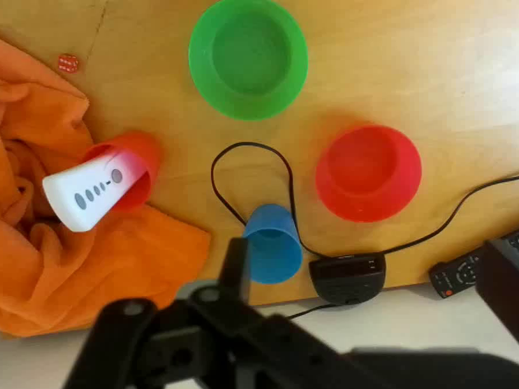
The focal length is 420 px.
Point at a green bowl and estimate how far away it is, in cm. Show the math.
Pixel: (248, 52)
Edge pixels: (189, 60), (308, 60)
Size in the image = 308 − 189 = 119 px
Real size ≈ 12.0 cm
Depth = focal length × real size ÷ size in the image = 420 × 12.0 ÷ 119 = 42.4 cm
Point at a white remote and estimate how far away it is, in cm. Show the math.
Pixel: (84, 189)
Edge pixels: (87, 161), (108, 211)
Size in the image = √((108 − 87)² + (211 − 161)²) = 54 px
Real size ≈ 5.1 cm
Depth = focal length × real size ÷ size in the image = 420 × 5.1 ÷ 54 = 39.7 cm
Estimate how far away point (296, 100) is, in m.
0.486
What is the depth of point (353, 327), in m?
0.575
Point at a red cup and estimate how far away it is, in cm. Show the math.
Pixel: (369, 168)
Edge pixels: (316, 173), (421, 173)
Size in the image = 421 − 316 = 105 px
Real size ≈ 12.5 cm
Depth = focal length × real size ÷ size in the image = 420 × 12.5 ÷ 105 = 50.0 cm
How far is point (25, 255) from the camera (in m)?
0.468
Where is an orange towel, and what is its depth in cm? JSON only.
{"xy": [29, 275], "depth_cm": 47.3}
